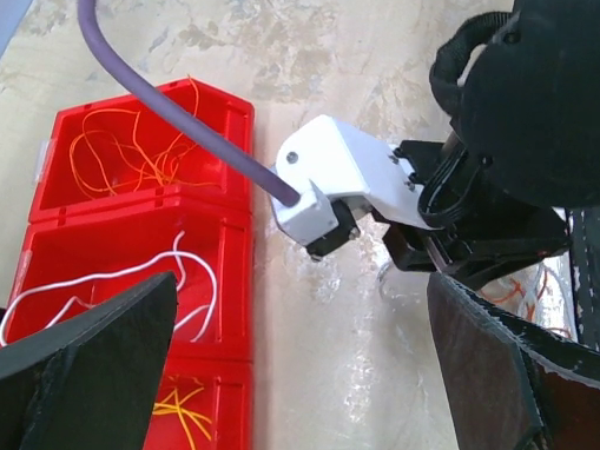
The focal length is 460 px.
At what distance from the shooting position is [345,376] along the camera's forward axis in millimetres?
343

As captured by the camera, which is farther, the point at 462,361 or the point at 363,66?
the point at 363,66

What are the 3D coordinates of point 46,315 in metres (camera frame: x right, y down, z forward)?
(-0.201, 0.072, 0.377)

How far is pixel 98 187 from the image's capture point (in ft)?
1.521

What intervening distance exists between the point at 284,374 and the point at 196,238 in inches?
5.23

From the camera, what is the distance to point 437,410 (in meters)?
0.316

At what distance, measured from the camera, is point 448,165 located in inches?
8.42

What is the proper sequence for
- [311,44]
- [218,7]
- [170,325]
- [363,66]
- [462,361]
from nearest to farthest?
1. [462,361]
2. [170,325]
3. [363,66]
4. [311,44]
5. [218,7]

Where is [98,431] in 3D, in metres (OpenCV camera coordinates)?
(-0.042, 0.044, 0.100)

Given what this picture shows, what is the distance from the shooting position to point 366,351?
0.346 m

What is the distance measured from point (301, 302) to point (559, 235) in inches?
8.18

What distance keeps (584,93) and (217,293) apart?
0.955ft

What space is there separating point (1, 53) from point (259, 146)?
468 mm

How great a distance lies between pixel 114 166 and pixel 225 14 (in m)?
0.233

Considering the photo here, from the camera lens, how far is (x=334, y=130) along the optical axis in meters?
0.207

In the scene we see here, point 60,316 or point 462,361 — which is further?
point 60,316

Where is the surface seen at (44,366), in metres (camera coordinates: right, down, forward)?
(-0.044, 0.024, 0.082)

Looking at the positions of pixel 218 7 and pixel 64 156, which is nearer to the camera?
pixel 64 156

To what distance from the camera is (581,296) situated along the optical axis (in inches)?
12.44

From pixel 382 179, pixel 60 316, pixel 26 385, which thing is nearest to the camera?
pixel 26 385

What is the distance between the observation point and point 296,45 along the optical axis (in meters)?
0.501

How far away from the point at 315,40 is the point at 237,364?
1.144 feet

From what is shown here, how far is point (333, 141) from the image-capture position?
20.2 centimetres
